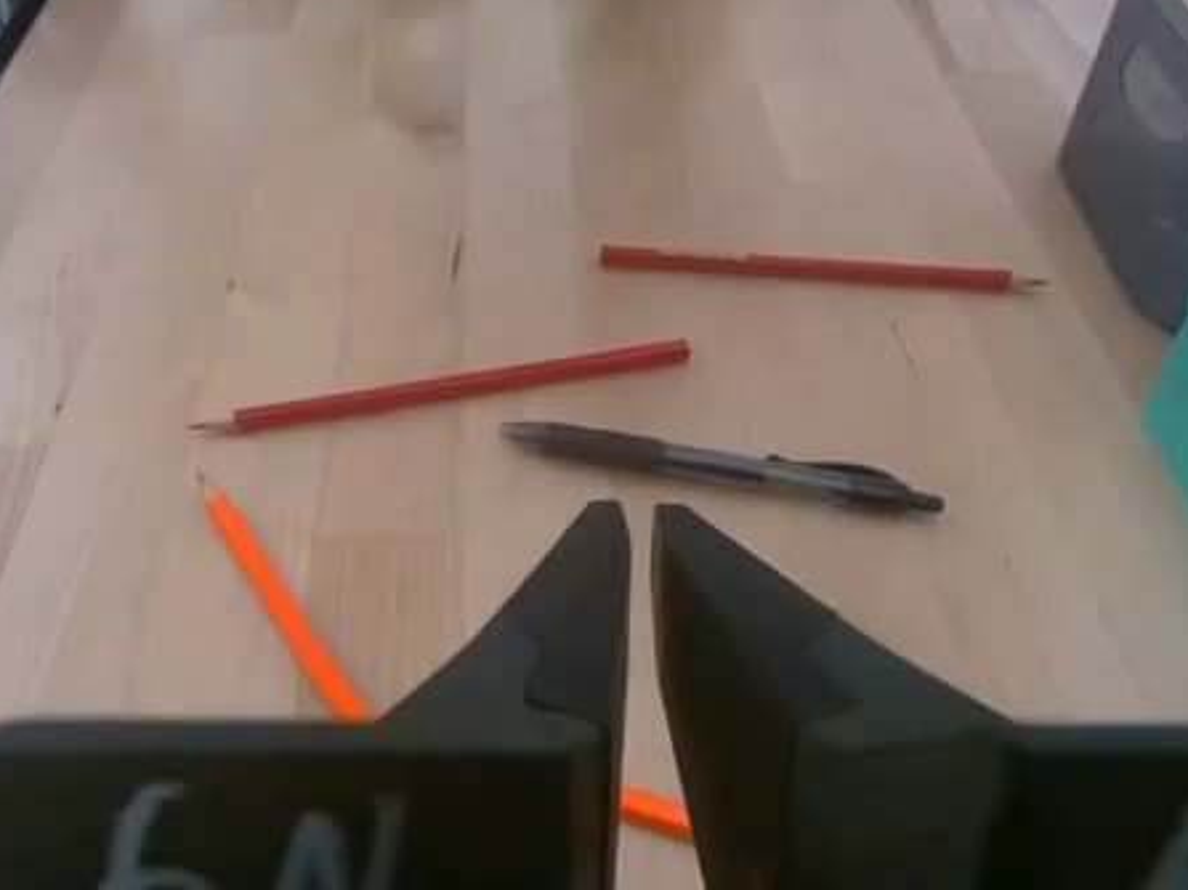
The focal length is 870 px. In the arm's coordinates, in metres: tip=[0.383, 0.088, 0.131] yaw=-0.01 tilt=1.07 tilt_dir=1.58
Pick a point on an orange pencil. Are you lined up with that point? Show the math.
Orange pencil: pixel (652, 811)
Spot straight below the gripper: (621, 848)
Gap right in the image ≈ 0.008 m
Gap up in the image ≈ 0.008 m
Image right, in the arm's axes = (cos(yaw), sin(yaw)) = (cos(-0.01), sin(-0.01)) = (1.000, -0.010)
Image up, in the arm's axes = (-sin(yaw), cos(yaw)) = (0.010, 1.000)
Move = gap right * image right + gap up * image up = 0.008 * (1.000, -0.010) + 0.008 * (0.010, 1.000) = (0.008, 0.008) m
Goal = tip + move = (0.383, 0.088) + (0.008, 0.008) = (0.391, 0.096) m
Distance to move = sqrt(0.008^2 + 0.008^2) = 0.011 m
Lined up (within 0.02 m)? 0.011 < 0.02, so yes
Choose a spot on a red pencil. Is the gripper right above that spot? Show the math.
Red pencil: pixel (623, 256)
Spot straight below the gripper: (621, 848)
Gap right in the image ≈ 0.009 m
Gap up in the image ≈ 0.212 m
Image right, in the arm's axes = (cos(yaw), sin(yaw)) = (cos(-0.01), sin(-0.01)) = (1.000, -0.010)
Image up, in the arm's axes = (-sin(yaw), cos(yaw)) = (0.010, 1.000)
Move = gap right * image right + gap up * image up = 0.009 * (1.000, -0.010) + 0.212 * (0.010, 1.000) = (0.011, 0.212) m
Goal = tip + move = (0.383, 0.088) + (0.011, 0.212) = (0.394, 0.300) m
Distance to move = sqrt(0.011^2 + 0.212^2) = 0.212 m
Lined up (within 0.02 m)? 0.212 >= 0.02, so no
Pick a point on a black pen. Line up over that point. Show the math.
Black pen: pixel (846, 482)
Spot straight below the gripper: (621, 848)
Gap right in the image ≈ 0.076 m
Gap up in the image ≈ 0.106 m
Image right, in the arm's axes = (cos(yaw), sin(yaw)) = (cos(-0.01), sin(-0.01)) = (1.000, -0.010)
Image up, in the arm's axes = (-sin(yaw), cos(yaw)) = (0.010, 1.000)
Move = gap right * image right + gap up * image up = 0.076 * (1.000, -0.010) + 0.106 * (0.010, 1.000) = (0.077, 0.105) m
Goal = tip + move = (0.383, 0.088) + (0.077, 0.105) = (0.460, 0.193) m
Distance to move = sqrt(0.077^2 + 0.105^2) = 0.130 m
Lined up before the move (within 0.02 m)? 0.130 >= 0.02, so no
